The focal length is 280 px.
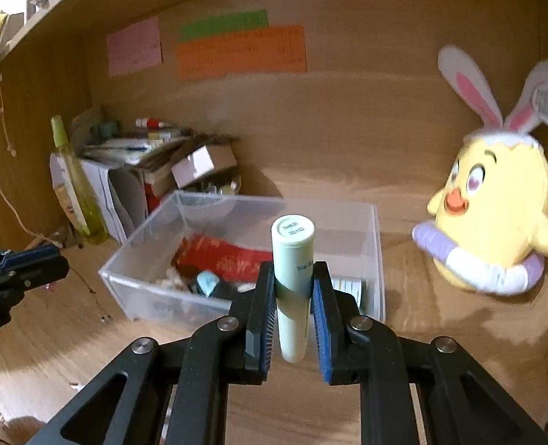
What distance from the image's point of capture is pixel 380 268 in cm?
21.8

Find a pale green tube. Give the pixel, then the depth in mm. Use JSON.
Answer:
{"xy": [293, 264], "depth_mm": 102}

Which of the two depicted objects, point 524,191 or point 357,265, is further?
point 357,265

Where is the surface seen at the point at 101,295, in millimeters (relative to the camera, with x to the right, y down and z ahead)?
(-231, 101, 309)

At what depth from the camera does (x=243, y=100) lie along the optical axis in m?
0.371

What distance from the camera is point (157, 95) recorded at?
41.2 cm

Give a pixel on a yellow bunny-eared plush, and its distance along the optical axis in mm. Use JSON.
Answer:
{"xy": [492, 214], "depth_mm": 193}

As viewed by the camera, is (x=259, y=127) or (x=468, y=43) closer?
(x=468, y=43)

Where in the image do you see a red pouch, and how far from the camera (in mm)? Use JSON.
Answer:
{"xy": [223, 257], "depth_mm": 332}

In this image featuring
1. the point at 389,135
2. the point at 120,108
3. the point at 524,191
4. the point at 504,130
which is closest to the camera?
the point at 524,191

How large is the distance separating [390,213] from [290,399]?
0.297 metres

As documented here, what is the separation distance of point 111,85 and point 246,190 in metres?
0.354

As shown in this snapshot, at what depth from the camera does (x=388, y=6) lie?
0.232m

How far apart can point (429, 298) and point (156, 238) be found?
32.8 cm

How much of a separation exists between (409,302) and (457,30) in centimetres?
32.7

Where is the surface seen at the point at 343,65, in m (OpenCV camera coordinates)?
(0.086, -0.195, 0.297)

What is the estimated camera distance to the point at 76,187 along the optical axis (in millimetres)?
348

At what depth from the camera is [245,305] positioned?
9.2 cm

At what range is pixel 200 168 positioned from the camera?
0.371m

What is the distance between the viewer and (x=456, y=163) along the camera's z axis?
253 mm
